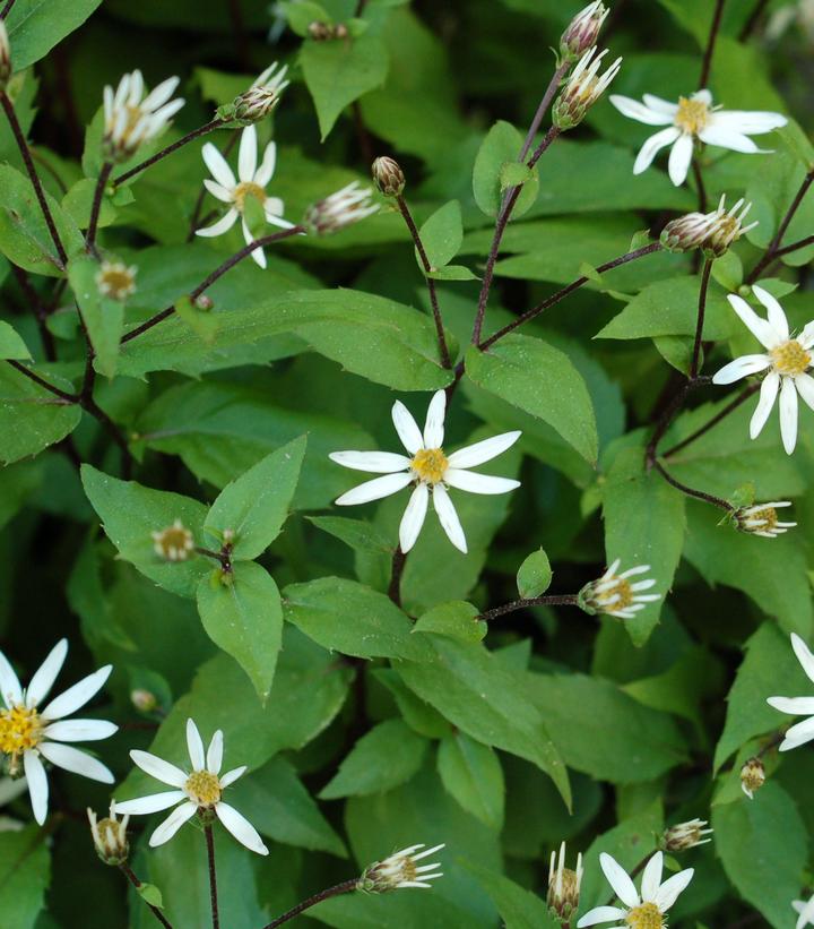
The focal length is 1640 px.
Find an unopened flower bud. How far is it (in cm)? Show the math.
Pixel: (400, 871)
Opposite edges: (356, 885), (442, 848)
Size in the image = √((442 - 356)² + (885 - 848)²) = 94 px
True size ≈ 1.4 cm
Distance from the camera = focal length · true size / size in the image = 1640 · 1.4 / 94 = 24.4 cm
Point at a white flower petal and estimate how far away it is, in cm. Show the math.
Pixel: (374, 489)
Opposite edges: (336, 502), (412, 476)
Size in the image = √((412 - 336)² + (502 - 476)²) = 80 px
True size ≈ 1.2 cm
Distance from the camera = focal length · true size / size in the image = 1640 · 1.2 / 80 = 24.6 cm
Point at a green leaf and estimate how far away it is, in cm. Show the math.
Pixel: (353, 619)
Opposite edges: (283, 593), (431, 650)
Size in the image = √((431 - 283)² + (650 - 593)²) = 159 px
True size ≈ 2.4 cm
Distance from the camera = focal length · true size / size in the image = 1640 · 2.4 / 159 = 24.8 cm
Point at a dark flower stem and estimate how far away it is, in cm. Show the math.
Pixel: (569, 290)
Opposite edges: (478, 346), (659, 242)
Size in the image = √((659 - 478)² + (346 - 242)²) = 209 px
True size ≈ 3.3 cm
Distance from the camera = focal length · true size / size in the image = 1640 · 3.3 / 209 = 25.9 cm
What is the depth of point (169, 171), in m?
0.325
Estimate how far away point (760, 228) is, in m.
0.283
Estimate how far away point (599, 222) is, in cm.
32.7
